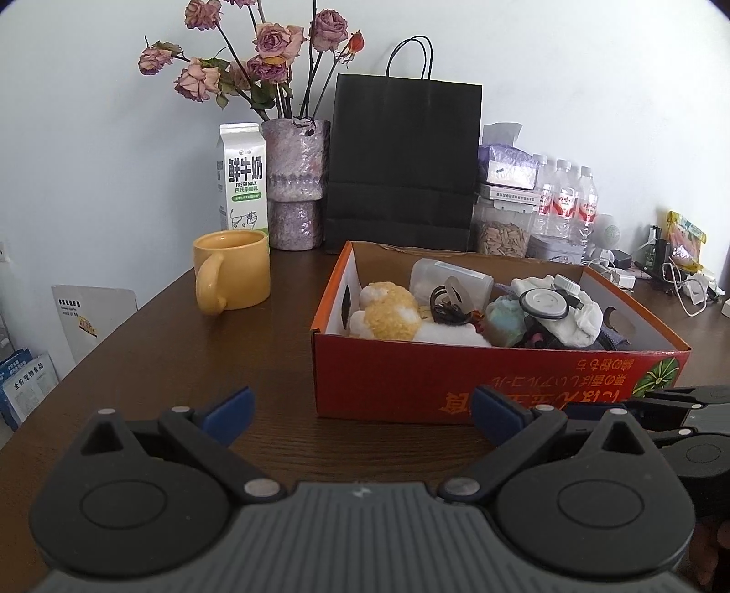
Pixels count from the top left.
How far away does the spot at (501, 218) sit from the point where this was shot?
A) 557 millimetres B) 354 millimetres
A

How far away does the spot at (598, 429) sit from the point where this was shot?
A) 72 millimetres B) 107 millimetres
A

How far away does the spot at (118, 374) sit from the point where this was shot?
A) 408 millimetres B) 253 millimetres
B

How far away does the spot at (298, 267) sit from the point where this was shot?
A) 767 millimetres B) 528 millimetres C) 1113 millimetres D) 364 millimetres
B

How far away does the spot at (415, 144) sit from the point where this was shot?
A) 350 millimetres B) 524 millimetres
B

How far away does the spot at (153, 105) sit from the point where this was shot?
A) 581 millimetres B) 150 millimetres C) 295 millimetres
A

